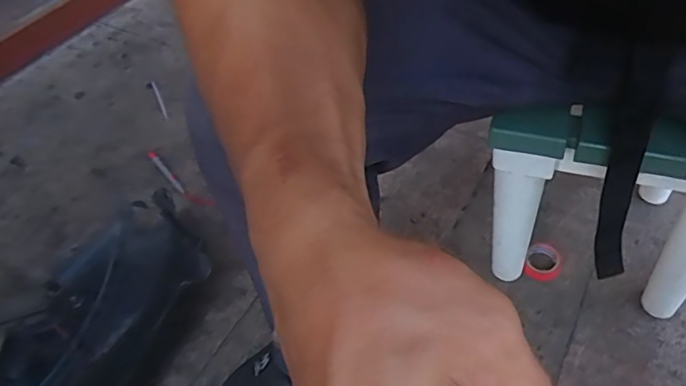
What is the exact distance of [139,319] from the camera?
2.394ft

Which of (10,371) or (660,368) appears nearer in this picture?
(660,368)

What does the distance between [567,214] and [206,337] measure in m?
0.538

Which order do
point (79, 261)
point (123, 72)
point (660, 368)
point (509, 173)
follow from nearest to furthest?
point (509, 173), point (660, 368), point (79, 261), point (123, 72)

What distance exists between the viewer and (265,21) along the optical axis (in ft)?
0.723

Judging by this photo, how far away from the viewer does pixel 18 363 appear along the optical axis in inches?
27.00

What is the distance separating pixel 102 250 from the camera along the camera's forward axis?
772mm

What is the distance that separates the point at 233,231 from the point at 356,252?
2.237ft

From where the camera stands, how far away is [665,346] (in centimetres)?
60.7

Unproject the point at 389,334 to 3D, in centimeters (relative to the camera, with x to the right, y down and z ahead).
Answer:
(1.4, 4.0, 14.7)

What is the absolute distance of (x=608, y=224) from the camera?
0.504 m

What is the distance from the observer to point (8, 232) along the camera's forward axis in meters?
0.868

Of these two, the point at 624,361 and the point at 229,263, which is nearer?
the point at 624,361

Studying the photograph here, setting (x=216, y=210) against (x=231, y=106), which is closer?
(x=231, y=106)

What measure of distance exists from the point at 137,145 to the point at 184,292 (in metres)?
0.341

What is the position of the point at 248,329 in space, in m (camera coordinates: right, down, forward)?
(-0.121, 0.180, 0.714)

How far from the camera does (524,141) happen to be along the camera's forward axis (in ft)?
1.566

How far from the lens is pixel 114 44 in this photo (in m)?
1.162

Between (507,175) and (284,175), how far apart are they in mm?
402

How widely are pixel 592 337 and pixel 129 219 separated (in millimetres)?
666

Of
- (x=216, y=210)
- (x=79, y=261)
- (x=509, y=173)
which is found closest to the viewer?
(x=509, y=173)

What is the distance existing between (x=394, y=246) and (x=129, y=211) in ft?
2.410

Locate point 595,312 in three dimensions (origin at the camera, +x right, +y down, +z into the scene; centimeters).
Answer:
(33.1, 15.7, 65.0)
